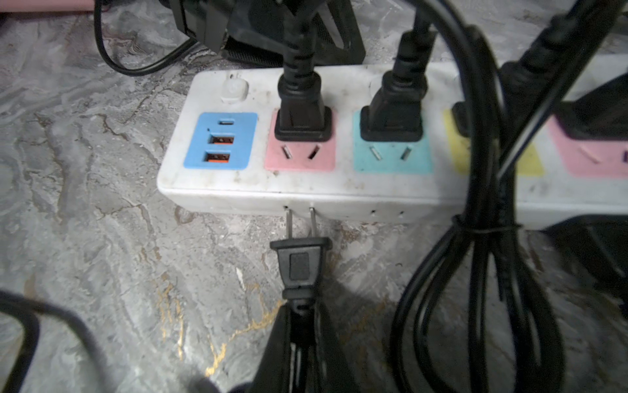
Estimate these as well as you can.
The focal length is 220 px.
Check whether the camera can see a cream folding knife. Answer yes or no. no
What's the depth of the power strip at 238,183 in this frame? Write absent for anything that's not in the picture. roughly 0.104 m
